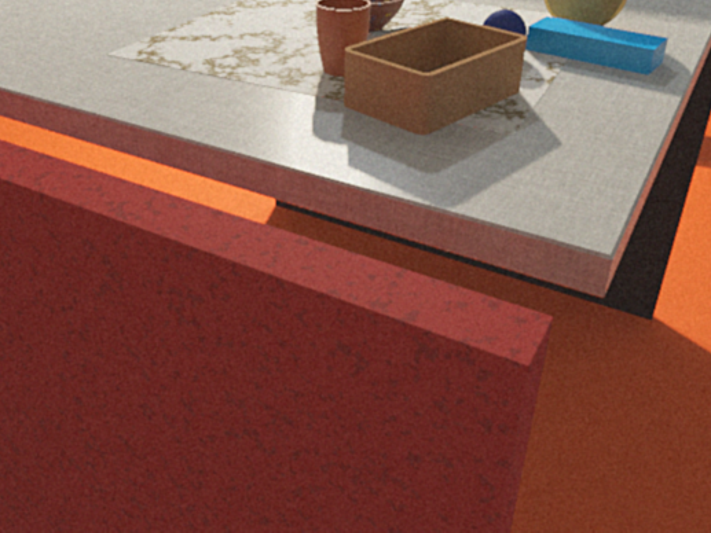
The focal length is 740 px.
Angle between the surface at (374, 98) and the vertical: 0°
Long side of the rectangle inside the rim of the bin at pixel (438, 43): 126 mm
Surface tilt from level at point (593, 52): 90°
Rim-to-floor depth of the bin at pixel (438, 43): 42 mm
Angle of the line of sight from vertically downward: 55°
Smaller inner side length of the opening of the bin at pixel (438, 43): 77 mm
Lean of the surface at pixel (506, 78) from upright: 0°
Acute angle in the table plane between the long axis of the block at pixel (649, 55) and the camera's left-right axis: 35°
